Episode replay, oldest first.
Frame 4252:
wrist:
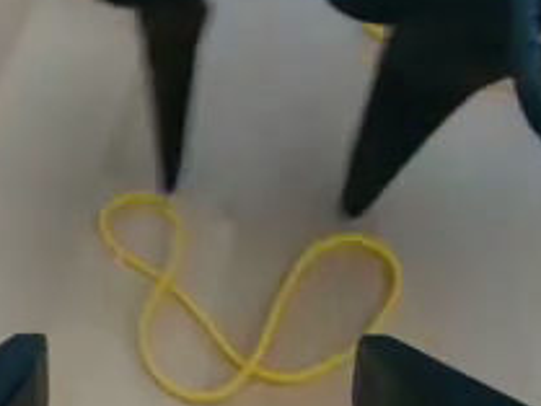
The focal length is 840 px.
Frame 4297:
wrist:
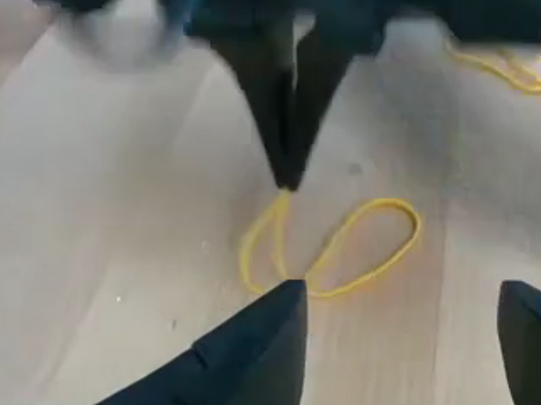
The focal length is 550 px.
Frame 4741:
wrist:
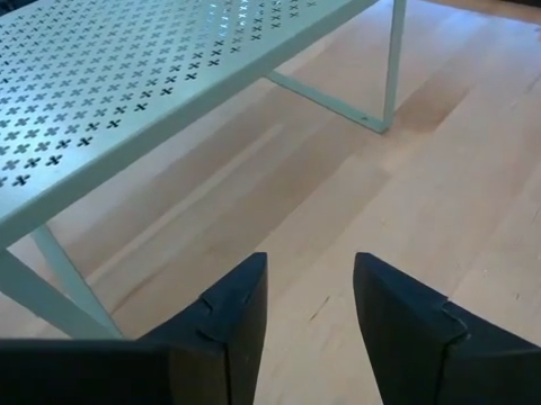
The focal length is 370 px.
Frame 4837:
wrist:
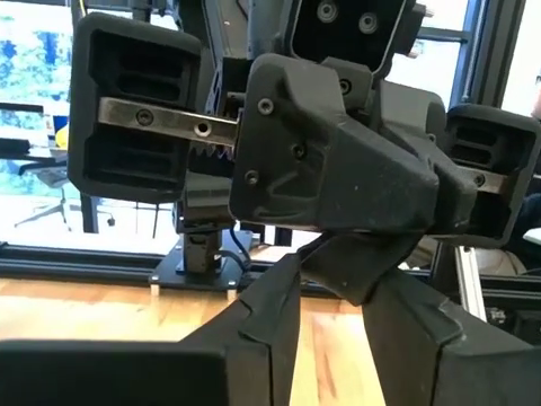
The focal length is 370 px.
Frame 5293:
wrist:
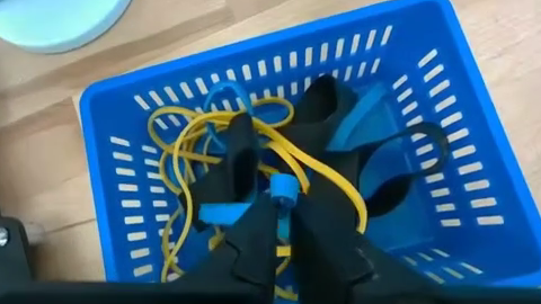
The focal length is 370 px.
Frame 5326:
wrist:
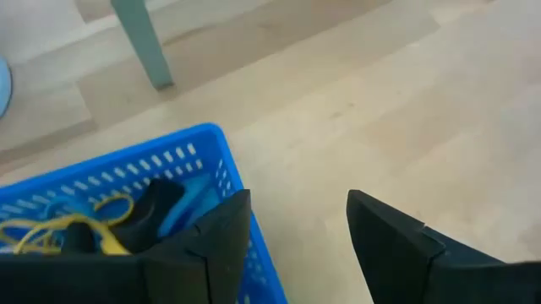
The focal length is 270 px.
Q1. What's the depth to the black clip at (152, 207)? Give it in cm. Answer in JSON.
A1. {"value_cm": 16.2}

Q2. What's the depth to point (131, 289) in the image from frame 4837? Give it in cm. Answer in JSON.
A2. {"value_cm": 53.0}

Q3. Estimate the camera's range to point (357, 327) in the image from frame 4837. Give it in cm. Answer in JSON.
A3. {"value_cm": 46.5}

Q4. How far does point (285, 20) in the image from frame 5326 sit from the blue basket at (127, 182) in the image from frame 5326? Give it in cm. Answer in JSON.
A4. {"value_cm": 19.1}

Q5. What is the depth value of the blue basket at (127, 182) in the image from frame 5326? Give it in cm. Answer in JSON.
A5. {"value_cm": 16.8}

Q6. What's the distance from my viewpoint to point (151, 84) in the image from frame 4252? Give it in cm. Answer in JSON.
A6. {"value_cm": 24.7}

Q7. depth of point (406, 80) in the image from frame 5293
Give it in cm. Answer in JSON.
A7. {"value_cm": 17.8}

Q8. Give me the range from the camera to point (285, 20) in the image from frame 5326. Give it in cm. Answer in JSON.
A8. {"value_cm": 24.9}

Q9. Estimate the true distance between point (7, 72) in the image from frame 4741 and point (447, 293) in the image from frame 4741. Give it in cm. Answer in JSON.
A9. {"value_cm": 33.1}

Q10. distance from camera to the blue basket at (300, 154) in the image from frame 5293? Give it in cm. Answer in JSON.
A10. {"value_cm": 14.7}

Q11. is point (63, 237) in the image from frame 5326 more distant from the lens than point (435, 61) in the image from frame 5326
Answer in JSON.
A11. {"value": false}

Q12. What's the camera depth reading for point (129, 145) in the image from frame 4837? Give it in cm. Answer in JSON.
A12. {"value_cm": 14.4}

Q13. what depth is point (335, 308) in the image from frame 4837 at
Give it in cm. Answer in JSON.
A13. {"value_cm": 50.7}

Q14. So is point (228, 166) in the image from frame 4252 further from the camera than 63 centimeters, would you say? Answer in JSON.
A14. {"value": false}

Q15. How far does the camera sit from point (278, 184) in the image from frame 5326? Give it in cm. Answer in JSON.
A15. {"value_cm": 20.8}

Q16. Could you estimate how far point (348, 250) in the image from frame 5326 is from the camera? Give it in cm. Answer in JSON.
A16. {"value_cm": 20.2}

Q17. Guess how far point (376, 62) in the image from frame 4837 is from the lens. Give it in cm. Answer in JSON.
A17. {"value_cm": 16.2}

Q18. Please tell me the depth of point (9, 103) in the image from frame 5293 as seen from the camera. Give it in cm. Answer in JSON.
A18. {"value_cm": 20.7}

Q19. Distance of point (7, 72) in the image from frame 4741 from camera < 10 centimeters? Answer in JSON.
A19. {"value": false}

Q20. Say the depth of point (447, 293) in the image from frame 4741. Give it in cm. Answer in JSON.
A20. {"value_cm": 25.8}

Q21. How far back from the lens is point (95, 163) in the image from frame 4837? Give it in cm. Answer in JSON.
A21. {"value_cm": 14.1}

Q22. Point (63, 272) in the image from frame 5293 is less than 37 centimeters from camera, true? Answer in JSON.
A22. {"value": true}

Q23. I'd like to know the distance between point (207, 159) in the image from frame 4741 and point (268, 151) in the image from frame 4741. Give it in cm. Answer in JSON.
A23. {"value_cm": 6.5}

